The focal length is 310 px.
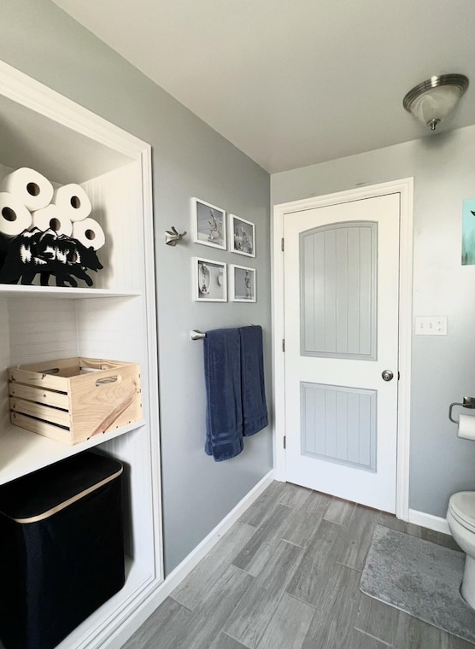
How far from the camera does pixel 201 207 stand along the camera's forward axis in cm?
159

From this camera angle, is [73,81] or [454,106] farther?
[454,106]

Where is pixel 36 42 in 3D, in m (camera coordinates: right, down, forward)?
(-0.62, -0.87, 0.97)

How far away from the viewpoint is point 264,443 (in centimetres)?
223

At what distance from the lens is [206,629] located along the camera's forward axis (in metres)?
1.26

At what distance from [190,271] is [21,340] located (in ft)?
2.64

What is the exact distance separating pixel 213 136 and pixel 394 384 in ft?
5.92

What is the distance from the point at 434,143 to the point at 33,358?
7.77ft

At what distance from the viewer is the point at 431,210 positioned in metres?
1.75

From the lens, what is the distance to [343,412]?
2.07m

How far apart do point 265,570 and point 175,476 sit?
699 mm

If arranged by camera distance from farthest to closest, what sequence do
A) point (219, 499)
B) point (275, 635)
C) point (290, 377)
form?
point (290, 377), point (219, 499), point (275, 635)

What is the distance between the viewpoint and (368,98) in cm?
144

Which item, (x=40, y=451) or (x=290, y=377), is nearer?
(x=40, y=451)

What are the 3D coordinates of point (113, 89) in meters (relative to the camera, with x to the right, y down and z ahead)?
(-0.48, -0.90, 1.19)

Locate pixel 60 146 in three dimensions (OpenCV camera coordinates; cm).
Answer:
(-66, -67, 117)

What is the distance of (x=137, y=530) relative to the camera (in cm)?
140

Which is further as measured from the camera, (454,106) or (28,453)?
(454,106)

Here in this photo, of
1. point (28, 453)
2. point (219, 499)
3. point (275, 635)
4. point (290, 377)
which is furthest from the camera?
point (290, 377)

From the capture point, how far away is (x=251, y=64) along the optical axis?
1247mm

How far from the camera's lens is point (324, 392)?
212 cm

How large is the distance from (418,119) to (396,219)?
1.62 ft

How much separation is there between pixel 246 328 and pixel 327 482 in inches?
50.6
